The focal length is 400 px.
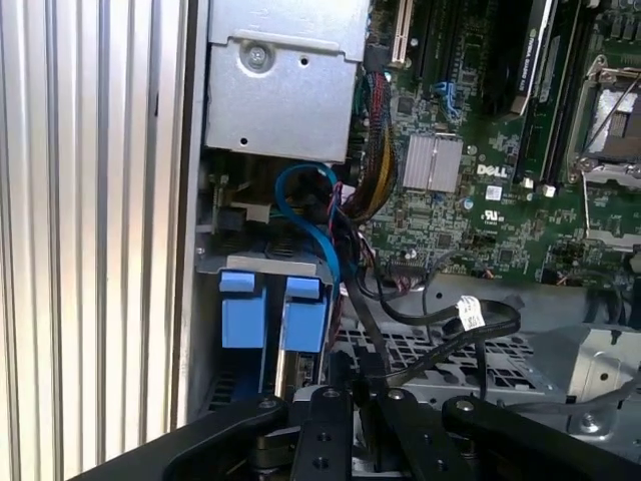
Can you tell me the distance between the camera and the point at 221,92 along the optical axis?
0.169m

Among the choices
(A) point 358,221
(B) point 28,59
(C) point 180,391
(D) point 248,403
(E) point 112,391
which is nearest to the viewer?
(D) point 248,403

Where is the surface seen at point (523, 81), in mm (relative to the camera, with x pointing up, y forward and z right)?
(104, 249, 128)

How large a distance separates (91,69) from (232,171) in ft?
0.667

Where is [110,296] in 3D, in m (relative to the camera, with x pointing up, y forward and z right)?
(-0.046, 0.357, -0.192)

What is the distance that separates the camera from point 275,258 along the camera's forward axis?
0.657 ft

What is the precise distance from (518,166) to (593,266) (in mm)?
120

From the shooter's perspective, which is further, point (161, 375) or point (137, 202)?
point (161, 375)

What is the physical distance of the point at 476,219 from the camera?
1.106ft

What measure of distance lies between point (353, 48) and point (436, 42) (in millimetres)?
171

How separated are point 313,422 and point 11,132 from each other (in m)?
0.365

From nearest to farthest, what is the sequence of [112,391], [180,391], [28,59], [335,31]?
[335,31] → [180,391] → [28,59] → [112,391]

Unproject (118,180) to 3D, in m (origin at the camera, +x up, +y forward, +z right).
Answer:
(0.055, 0.337, -0.174)

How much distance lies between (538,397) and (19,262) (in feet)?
1.440

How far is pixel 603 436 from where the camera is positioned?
0.969 ft

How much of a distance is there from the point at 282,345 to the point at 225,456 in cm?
10.8

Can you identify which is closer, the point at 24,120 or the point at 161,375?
the point at 24,120

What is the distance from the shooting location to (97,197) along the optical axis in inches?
13.32

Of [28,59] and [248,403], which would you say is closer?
[248,403]

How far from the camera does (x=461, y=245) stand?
1.118 feet

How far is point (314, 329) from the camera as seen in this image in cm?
20.4

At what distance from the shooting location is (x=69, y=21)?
31.0 centimetres

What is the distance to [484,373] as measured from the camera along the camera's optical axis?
28.1 cm
